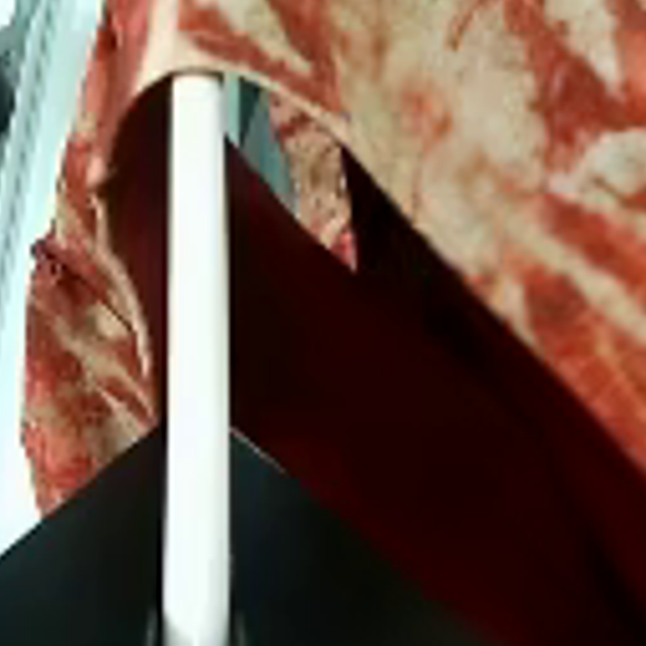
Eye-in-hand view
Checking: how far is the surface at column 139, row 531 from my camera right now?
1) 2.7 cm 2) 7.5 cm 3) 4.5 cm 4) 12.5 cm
4
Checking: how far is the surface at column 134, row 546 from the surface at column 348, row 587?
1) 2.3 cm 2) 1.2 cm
1
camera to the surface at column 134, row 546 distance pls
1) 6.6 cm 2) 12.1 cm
2
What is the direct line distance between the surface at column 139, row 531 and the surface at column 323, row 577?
2.2 cm.
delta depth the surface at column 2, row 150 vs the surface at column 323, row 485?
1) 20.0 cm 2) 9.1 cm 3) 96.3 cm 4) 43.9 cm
4
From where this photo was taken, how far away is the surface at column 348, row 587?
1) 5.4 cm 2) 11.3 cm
2
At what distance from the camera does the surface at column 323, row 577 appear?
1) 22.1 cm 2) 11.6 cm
2
